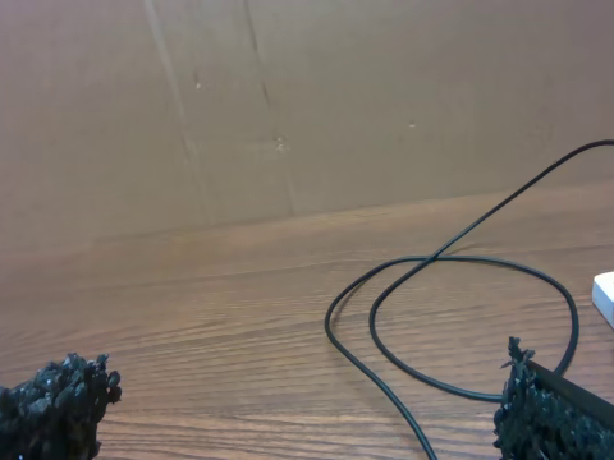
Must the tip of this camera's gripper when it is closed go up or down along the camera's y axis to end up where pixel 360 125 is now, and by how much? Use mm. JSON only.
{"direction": "up", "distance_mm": 182}

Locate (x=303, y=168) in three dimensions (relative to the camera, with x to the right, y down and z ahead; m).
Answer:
(-0.005, -0.094, 0.627)

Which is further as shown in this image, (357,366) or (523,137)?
(523,137)

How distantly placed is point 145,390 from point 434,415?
0.251m

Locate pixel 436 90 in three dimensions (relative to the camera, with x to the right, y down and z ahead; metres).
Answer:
(0.172, -0.185, 0.546)

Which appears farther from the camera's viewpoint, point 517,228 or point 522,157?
point 522,157

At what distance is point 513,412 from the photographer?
0.302ft

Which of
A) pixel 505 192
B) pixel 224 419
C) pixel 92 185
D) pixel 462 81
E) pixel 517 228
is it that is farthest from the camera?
pixel 92 185

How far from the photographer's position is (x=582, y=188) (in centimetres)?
53.9

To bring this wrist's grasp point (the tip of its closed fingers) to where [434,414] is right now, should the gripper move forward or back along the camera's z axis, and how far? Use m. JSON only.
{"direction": "forward", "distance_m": 0.196}

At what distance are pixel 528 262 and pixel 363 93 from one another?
0.301m

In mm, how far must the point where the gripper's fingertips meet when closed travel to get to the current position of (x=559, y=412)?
50

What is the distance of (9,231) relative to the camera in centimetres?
78.4

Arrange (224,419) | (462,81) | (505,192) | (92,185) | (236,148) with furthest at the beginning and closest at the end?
(92,185), (236,148), (505,192), (462,81), (224,419)

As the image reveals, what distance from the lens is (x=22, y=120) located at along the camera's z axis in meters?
0.675

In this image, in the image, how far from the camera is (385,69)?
54.6cm

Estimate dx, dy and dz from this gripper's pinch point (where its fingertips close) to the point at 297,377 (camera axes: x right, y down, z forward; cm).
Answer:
(-0.8, 9.0, 25.6)

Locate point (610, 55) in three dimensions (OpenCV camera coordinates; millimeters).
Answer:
(367, -211, 495)

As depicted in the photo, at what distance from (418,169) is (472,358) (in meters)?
0.330

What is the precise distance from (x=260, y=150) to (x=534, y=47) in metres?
0.385

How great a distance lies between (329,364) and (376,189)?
331 millimetres

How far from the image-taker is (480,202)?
56.9 centimetres

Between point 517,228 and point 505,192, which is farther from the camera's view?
point 505,192

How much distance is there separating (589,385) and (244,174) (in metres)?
0.505

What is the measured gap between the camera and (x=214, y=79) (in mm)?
592

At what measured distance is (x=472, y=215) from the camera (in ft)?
1.770

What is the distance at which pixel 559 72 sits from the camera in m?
0.512
